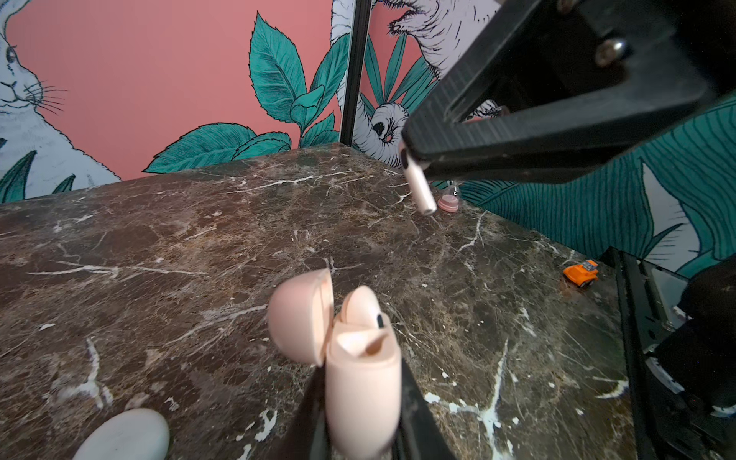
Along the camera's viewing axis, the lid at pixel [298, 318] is 0.070 meters out.
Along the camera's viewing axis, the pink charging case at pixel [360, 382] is 0.063 meters out.
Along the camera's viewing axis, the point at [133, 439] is 0.168 meters out.
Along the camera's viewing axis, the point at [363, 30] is 0.721 meters out.
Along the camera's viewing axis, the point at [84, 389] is 0.201 meters out.
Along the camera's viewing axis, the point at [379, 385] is 0.064 meters out.
